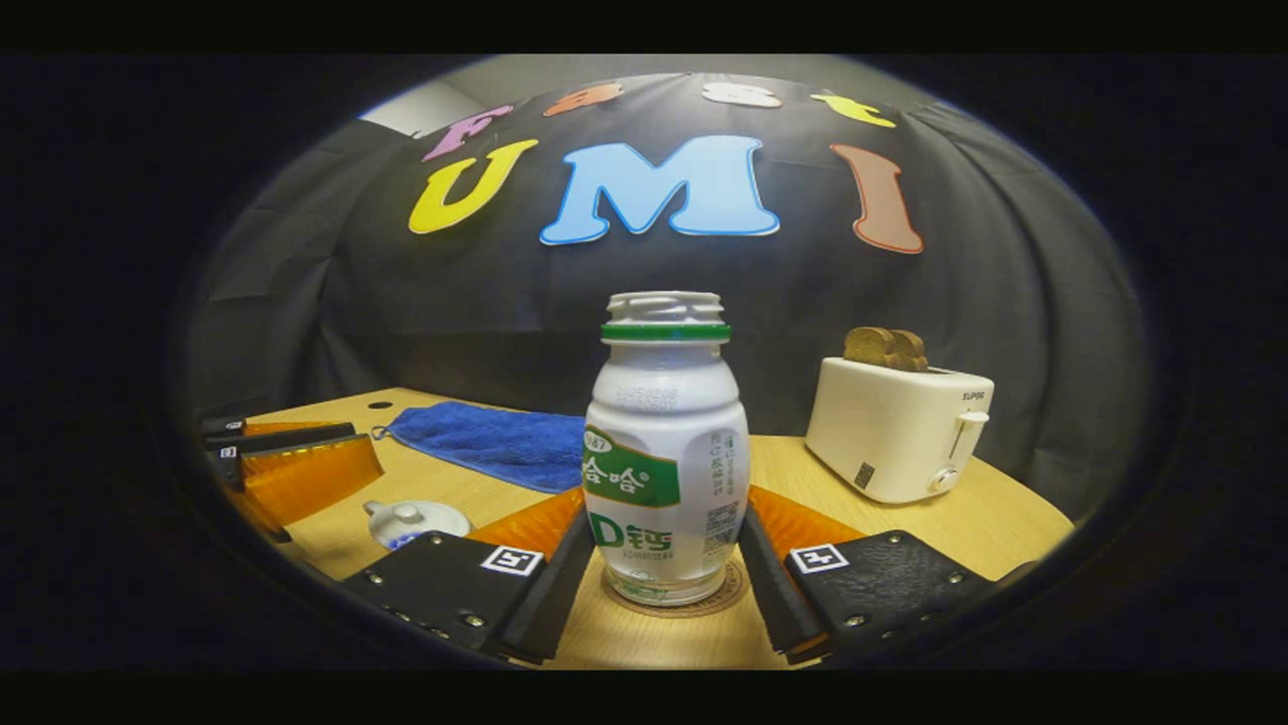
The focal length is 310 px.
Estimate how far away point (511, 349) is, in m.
0.489
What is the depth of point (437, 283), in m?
0.485
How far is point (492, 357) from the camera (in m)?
0.504
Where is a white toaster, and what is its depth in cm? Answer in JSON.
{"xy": [897, 421], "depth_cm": 19.6}
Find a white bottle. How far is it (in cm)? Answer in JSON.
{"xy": [668, 444], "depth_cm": 8.6}
